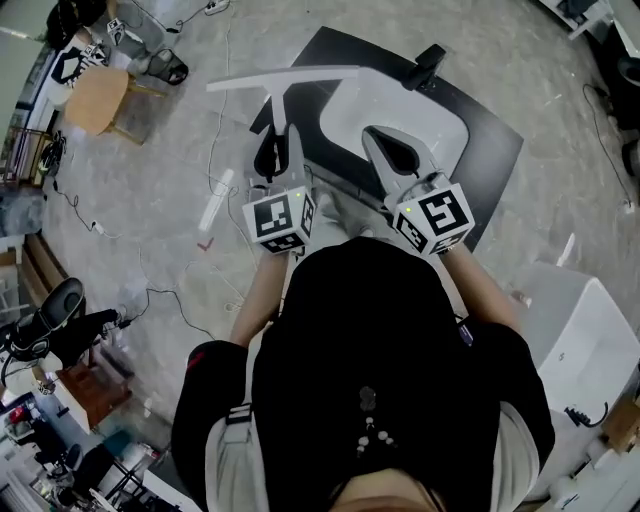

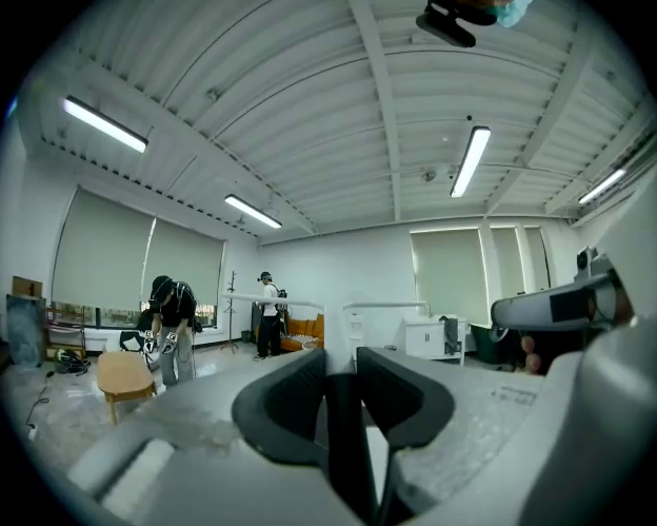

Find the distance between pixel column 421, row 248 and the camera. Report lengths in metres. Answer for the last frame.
~2.78 meters
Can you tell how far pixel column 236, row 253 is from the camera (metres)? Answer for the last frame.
~3.69 meters
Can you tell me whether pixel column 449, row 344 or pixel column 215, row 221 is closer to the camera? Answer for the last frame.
pixel column 449, row 344
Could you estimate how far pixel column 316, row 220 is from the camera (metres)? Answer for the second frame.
~3.38 meters
